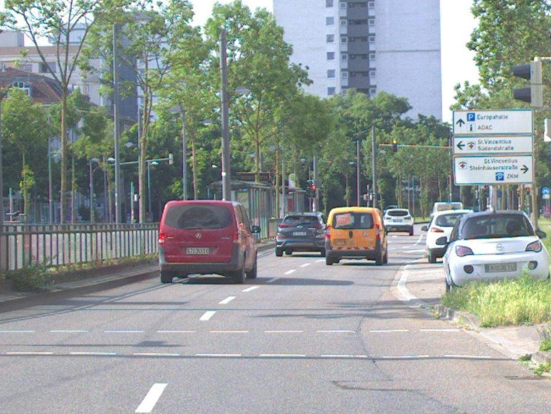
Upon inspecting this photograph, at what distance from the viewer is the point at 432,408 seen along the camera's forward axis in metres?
17.0

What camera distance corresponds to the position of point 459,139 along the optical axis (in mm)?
71474

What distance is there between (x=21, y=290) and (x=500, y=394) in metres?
19.2

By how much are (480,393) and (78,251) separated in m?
25.5

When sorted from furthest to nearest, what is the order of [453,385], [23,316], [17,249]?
1. [17,249]
2. [23,316]
3. [453,385]

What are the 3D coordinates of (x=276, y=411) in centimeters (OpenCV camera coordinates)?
(0, 162, 1684)

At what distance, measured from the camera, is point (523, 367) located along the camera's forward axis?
21511 millimetres

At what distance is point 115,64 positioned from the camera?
2338 inches

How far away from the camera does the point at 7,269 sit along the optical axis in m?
36.5

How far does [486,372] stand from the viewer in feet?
68.6

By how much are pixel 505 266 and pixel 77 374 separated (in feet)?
51.9

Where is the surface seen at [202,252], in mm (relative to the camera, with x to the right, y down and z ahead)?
(-1606, 992, 46313)

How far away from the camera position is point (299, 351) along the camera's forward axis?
78.2ft

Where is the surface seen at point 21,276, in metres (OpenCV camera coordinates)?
(-4.45, 1.21, 37.10)

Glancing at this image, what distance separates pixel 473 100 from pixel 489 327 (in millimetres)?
46356

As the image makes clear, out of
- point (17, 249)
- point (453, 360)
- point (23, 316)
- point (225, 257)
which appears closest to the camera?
point (453, 360)

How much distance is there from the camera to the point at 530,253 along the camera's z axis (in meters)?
34.9

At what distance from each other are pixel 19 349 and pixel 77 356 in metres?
1.27

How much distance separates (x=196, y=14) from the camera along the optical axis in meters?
58.9

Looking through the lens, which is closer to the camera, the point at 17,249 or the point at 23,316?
the point at 23,316

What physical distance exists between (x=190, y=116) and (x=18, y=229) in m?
37.0

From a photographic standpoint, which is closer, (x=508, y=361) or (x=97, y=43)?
(x=508, y=361)

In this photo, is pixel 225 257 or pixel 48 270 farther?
pixel 225 257
